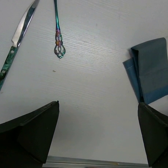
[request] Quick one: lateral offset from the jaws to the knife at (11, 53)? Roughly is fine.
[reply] left 192 mm
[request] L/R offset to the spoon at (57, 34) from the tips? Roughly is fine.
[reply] left 101 mm
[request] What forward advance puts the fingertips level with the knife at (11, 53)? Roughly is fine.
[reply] about 171 mm
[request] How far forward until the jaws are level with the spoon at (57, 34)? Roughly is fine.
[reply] about 223 mm
